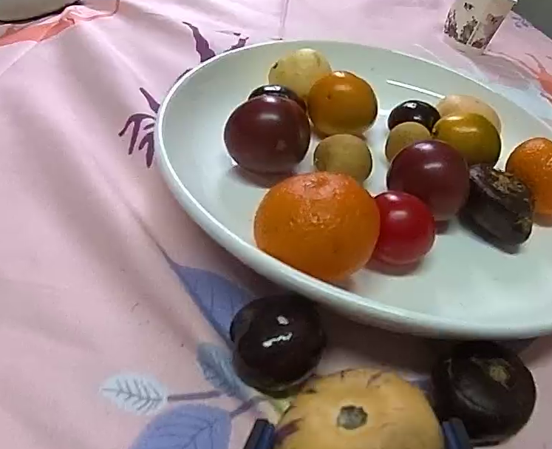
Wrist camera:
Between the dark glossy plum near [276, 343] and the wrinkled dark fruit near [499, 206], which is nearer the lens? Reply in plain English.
For the wrinkled dark fruit near [499, 206] versus the dark glossy plum near [276, 343], closer to the camera is the dark glossy plum.

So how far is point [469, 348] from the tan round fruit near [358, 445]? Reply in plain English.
The segment joining point [469, 348] and the tan round fruit near [358, 445] has a length of 3.0 inches.

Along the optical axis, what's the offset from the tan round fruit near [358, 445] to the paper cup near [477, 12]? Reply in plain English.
Taking the tan round fruit near [358, 445] as the reference, the paper cup near [477, 12] is farther away by 13.2 inches.

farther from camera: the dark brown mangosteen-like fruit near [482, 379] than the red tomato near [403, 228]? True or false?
false

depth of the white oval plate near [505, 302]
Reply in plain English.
Looking through the camera, the white oval plate near [505, 302] is about 7.2 inches away.

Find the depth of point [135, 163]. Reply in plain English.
Along the camera's viewing axis, point [135, 163] is 9.3 inches out.

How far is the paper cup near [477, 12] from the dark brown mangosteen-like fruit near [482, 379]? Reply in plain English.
Straight-line distance, the paper cup near [477, 12] to the dark brown mangosteen-like fruit near [482, 379]: 17.2 inches.

